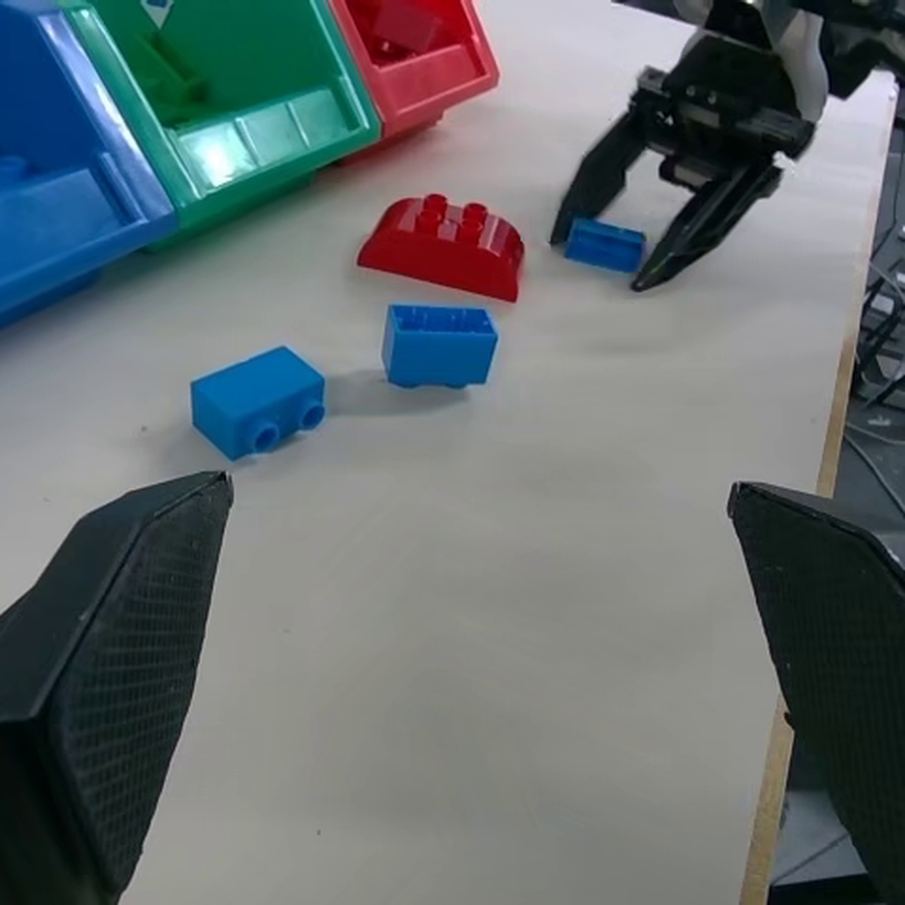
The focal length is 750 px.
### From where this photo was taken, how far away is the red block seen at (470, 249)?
It's 269 millimeters away.

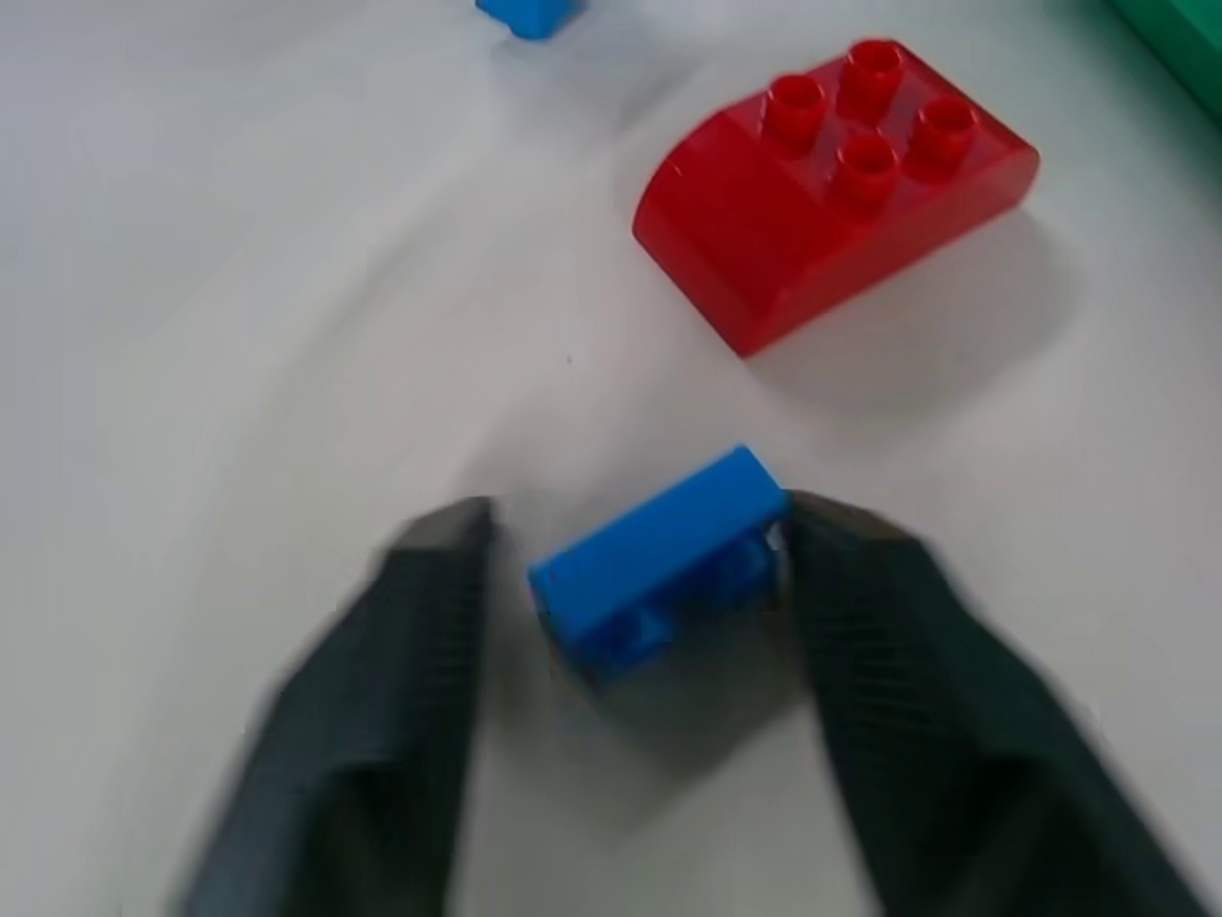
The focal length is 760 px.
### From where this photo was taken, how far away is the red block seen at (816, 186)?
It's 113 millimeters away.

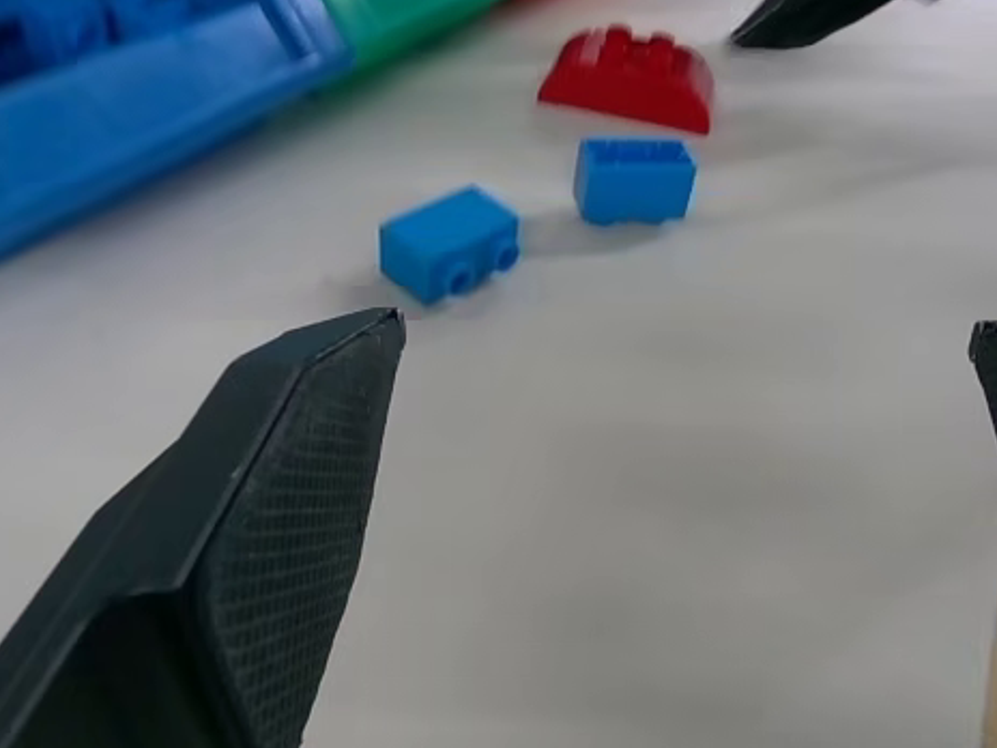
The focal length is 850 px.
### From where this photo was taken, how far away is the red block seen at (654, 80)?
It's 287 millimeters away.

